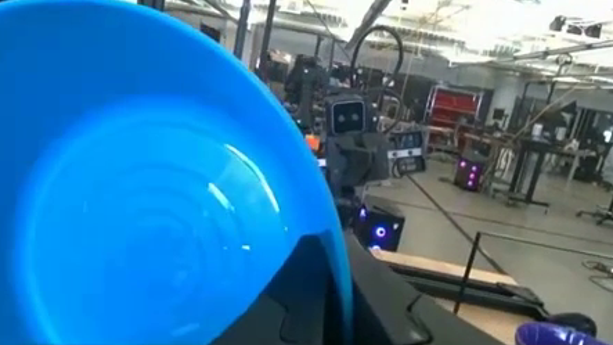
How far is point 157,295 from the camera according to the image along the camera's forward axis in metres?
0.129

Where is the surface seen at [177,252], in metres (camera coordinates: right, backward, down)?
(-0.037, -0.128, 0.023)

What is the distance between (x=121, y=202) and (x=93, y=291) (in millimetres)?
28

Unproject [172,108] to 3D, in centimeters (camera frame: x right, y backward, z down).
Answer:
(-3.6, -11.9, -1.7)

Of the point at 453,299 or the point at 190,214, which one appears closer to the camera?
the point at 190,214

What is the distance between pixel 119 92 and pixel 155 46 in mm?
21

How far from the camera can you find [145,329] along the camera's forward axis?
0.422 feet

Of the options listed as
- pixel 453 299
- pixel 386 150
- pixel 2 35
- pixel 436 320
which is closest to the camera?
pixel 436 320

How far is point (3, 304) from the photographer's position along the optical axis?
11.9 centimetres

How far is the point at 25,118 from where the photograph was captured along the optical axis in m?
0.113

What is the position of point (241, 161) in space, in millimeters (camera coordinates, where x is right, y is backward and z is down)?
(-18, -123, -3)

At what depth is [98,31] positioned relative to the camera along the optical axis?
0.329 ft

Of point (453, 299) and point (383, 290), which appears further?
point (453, 299)

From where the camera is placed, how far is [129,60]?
0.351 ft

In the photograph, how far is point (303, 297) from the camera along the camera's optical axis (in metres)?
0.072

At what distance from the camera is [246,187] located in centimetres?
12.4

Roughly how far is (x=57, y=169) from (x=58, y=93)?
2.3 cm

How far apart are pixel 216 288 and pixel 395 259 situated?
0.844 meters

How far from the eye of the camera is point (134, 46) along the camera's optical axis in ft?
0.341

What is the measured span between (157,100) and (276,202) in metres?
0.041

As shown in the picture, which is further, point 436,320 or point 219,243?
point 219,243

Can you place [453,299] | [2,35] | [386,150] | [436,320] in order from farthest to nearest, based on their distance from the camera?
[453,299] > [386,150] > [2,35] > [436,320]
